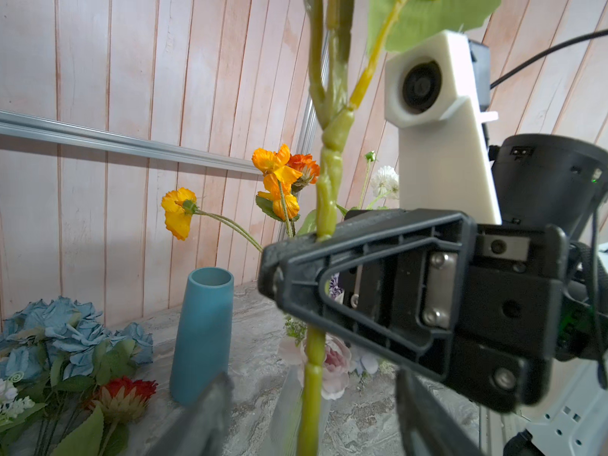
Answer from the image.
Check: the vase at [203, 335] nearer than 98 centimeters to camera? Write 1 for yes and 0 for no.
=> 1
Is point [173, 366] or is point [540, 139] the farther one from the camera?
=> point [173, 366]
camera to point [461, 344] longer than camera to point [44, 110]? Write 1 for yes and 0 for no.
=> 0
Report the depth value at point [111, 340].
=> approx. 42.5 centimeters
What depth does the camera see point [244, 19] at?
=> approx. 64.8 centimeters
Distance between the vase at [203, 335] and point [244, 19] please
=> approx. 68.4 centimeters
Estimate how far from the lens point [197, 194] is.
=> approx. 68.6 centimeters
